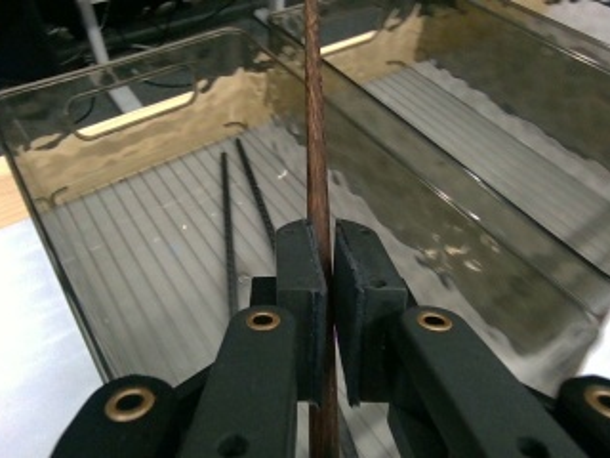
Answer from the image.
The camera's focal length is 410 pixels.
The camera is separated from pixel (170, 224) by 257 mm.
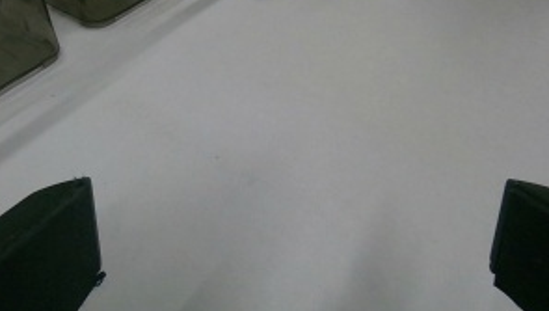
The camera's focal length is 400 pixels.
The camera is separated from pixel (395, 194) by 161 mm.
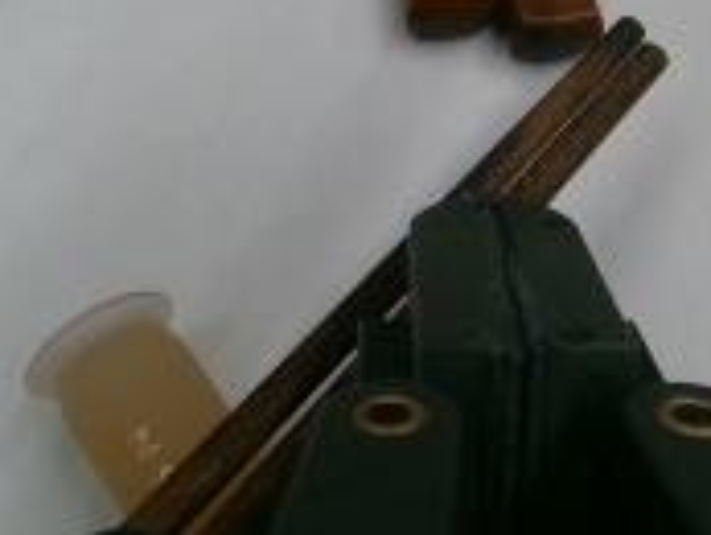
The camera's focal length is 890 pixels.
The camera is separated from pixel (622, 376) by 75 mm.
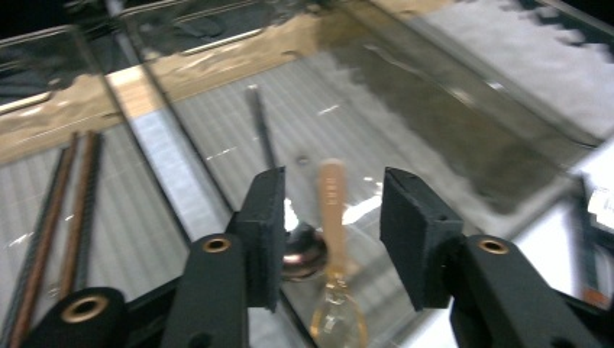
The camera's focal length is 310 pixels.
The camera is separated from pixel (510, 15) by 303 mm.
